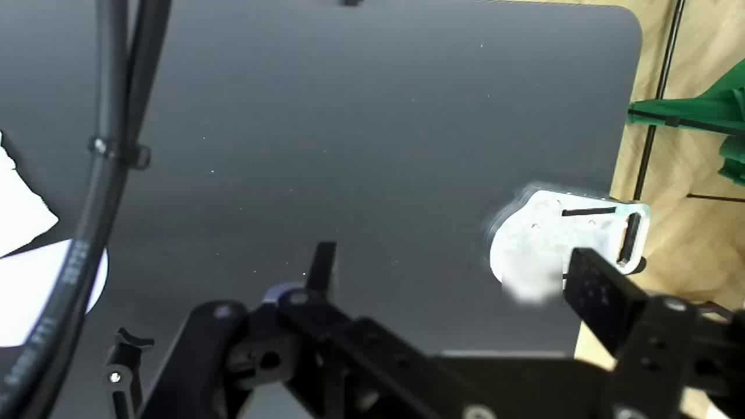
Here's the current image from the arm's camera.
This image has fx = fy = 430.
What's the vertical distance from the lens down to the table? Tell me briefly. It's 55.8 centimetres up.
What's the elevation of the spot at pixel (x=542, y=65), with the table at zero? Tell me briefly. Its height is 0.0 centimetres.
